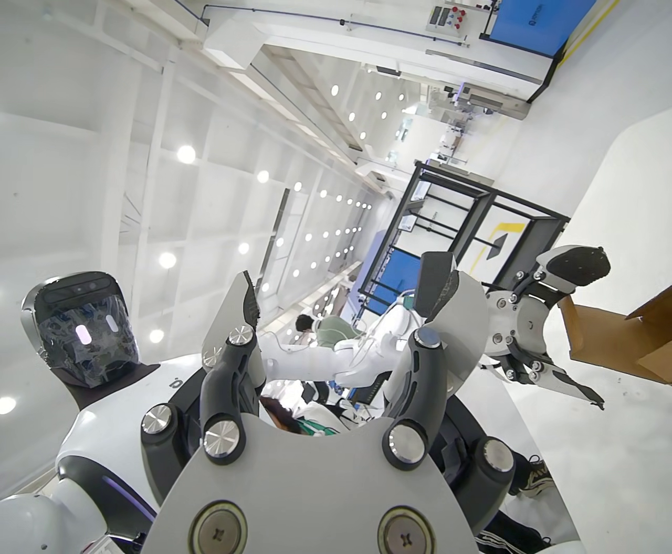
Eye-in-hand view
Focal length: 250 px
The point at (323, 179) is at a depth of 5.8 meters.
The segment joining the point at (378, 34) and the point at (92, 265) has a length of 4.2 meters.
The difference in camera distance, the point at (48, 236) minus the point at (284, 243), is -3.3 meters.
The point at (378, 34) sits 2.8 meters from the camera.
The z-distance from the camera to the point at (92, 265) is 2.7 meters.
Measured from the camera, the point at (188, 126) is 3.0 meters away.
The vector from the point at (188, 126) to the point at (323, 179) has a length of 3.3 meters.
